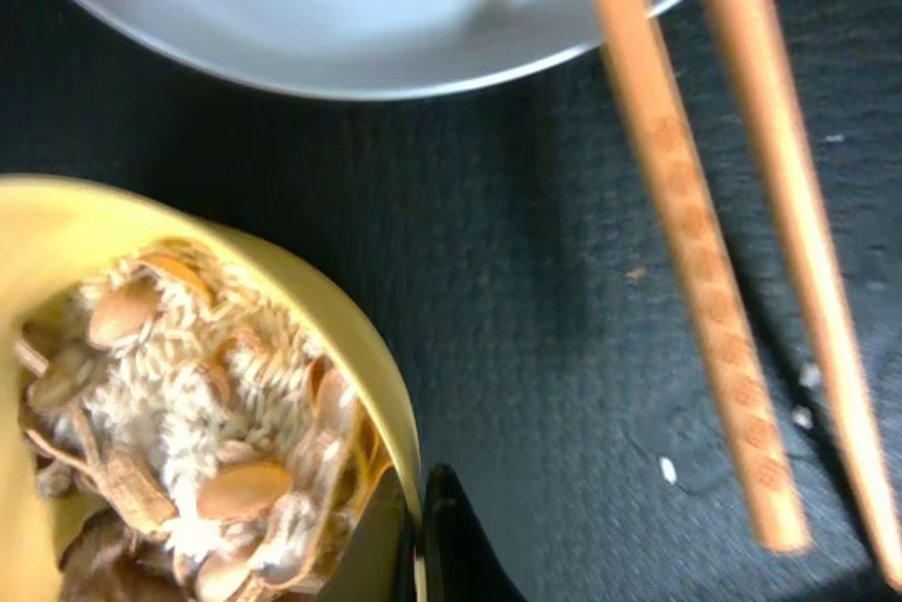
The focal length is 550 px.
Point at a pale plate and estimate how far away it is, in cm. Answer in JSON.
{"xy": [362, 49], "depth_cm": 11.1}
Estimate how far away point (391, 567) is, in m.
0.062
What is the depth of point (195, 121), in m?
0.125
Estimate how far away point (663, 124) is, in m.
0.084
